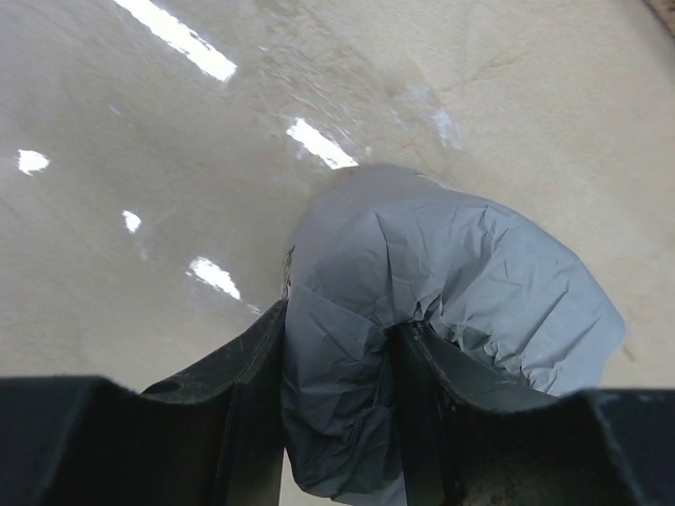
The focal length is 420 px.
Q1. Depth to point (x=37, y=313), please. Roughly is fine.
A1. 8 in

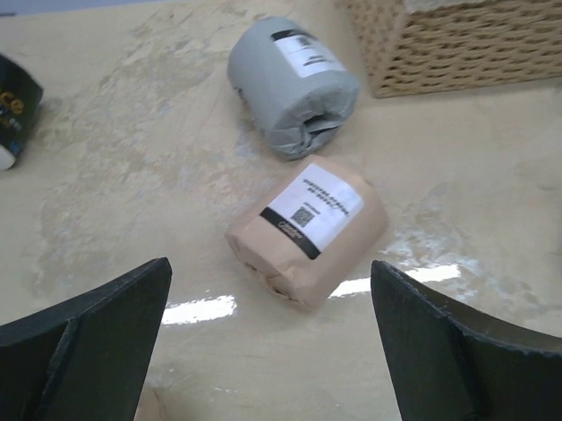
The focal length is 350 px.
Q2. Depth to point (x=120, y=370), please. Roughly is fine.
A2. 4 in

